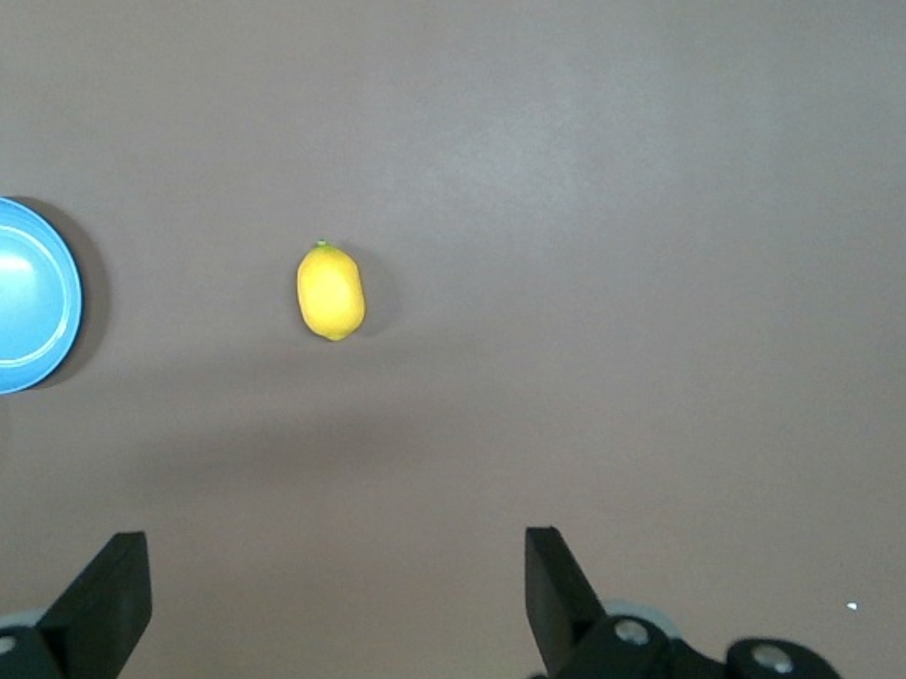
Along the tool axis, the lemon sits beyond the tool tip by 0.412 m.
